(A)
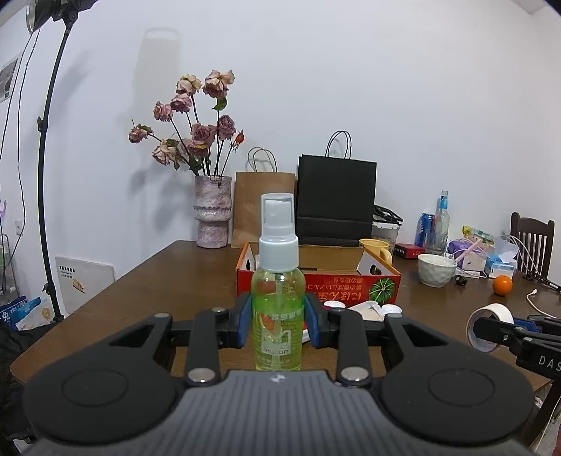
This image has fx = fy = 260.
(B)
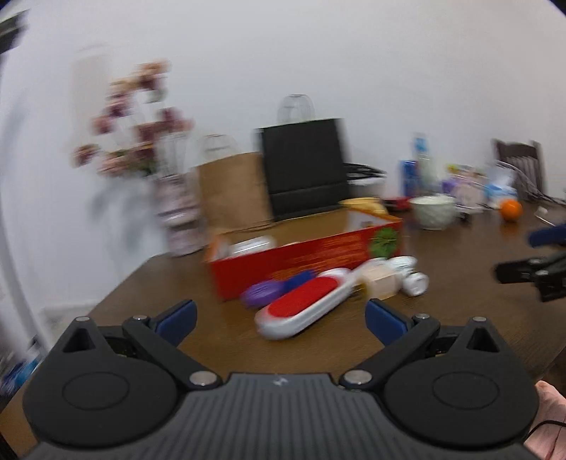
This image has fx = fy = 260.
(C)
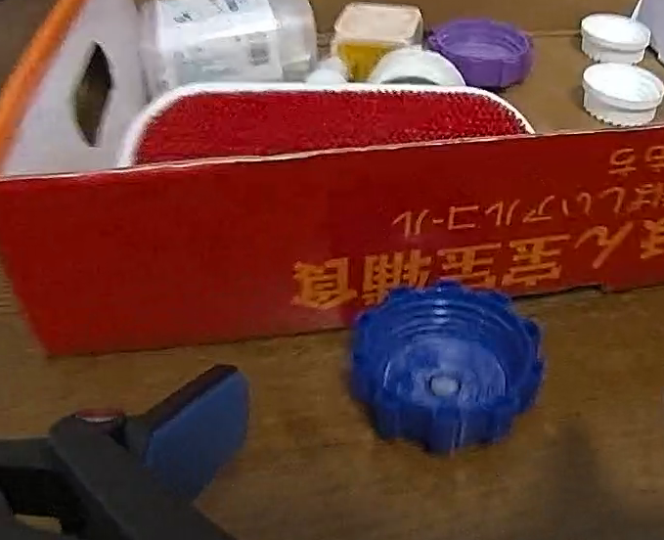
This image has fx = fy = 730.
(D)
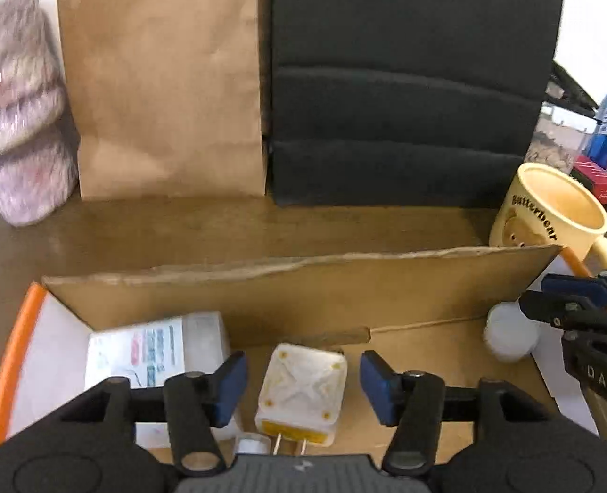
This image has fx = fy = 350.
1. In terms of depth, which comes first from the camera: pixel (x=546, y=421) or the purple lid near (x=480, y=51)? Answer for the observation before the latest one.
Pixel (x=546, y=421) is closer.
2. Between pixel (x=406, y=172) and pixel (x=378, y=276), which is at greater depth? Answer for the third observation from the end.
Farther: pixel (x=406, y=172)
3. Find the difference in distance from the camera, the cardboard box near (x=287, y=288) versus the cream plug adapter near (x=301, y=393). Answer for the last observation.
Just about 2.7 cm.
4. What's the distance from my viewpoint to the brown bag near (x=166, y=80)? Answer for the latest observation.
Somewhere near 27.0 cm.
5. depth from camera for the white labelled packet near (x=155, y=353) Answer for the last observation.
About 15.6 cm from the camera.
